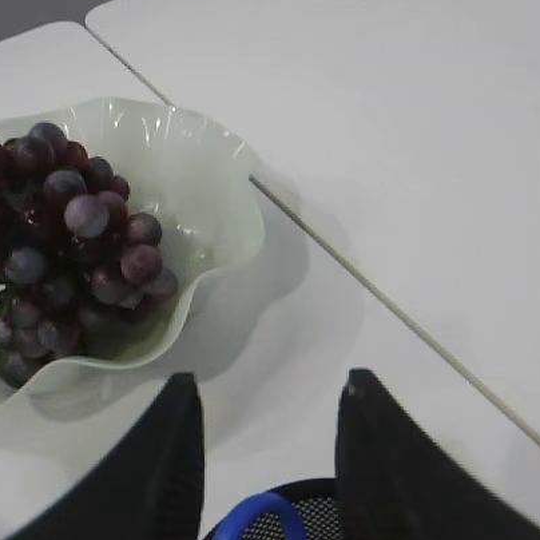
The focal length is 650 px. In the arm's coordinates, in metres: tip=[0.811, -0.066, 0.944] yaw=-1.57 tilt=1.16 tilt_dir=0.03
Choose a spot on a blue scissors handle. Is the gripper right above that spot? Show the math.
Blue scissors handle: pixel (257, 503)
Going straight down, the gripper lands at: (281, 529)
Gap right in the picture: about -0.006 m
Gap up in the picture: about 0.004 m
Picture right, in the arm's axes = (cos(yaw), sin(yaw)) = (cos(-1.57), sin(-1.57)) = (0.001, -1.000)
Picture up, in the arm's axes = (-sin(yaw), cos(yaw)) = (1.000, 0.001)
Move = gap right * picture right + gap up * picture up = -0.006 * (0.001, -1.000) + 0.004 * (1.000, 0.001) = (0.004, 0.006) m
Target = tip + move = (0.811, -0.066) + (0.004, 0.006) = (0.815, -0.060) m
Distance to move = sqrt(0.004^2 + 0.006^2) = 0.007 m
Lined up (within 0.02 m)? 0.007 < 0.02, so yes
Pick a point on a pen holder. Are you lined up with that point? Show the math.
Pen holder: pixel (313, 485)
Going straight down, the gripper lands at: (281, 529)
Gap right in the picture: about 0.009 m
Gap up in the picture: about 0.010 m
Picture right, in the arm's axes = (cos(yaw), sin(yaw)) = (cos(-1.57), sin(-1.57)) = (0.001, -1.000)
Picture up, in the arm's axes = (-sin(yaw), cos(yaw)) = (1.000, 0.001)
Move = gap right * picture right + gap up * picture up = 0.009 * (0.001, -1.000) + 0.010 * (1.000, 0.001) = (0.010, -0.009) m
Target = tip + move = (0.811, -0.066) + (0.010, -0.009) = (0.821, -0.075) m
Distance to move = sqrt(0.010^2 + (-0.009)^2) = 0.013 m
Lined up (within 0.02 m)? 0.013 < 0.02, so yes
